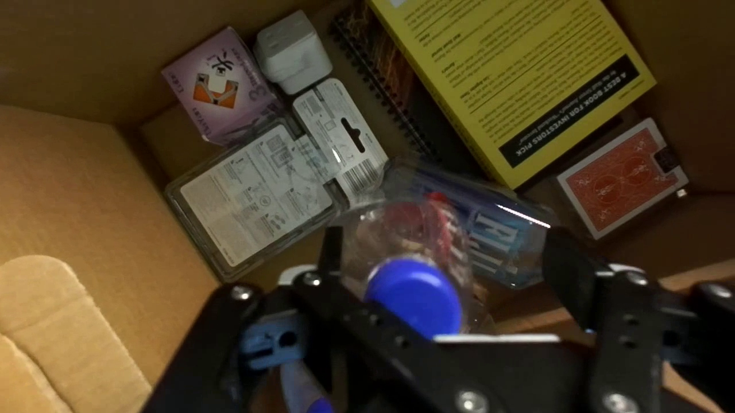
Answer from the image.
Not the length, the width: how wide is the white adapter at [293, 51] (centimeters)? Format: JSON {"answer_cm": 5.0}
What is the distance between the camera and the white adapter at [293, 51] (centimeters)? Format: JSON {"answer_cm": 31.3}
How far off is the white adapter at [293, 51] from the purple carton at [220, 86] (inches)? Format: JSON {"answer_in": 2.3}
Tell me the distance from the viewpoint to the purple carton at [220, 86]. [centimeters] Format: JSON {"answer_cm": 31.0}
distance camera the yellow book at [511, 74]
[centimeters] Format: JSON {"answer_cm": 32.9}
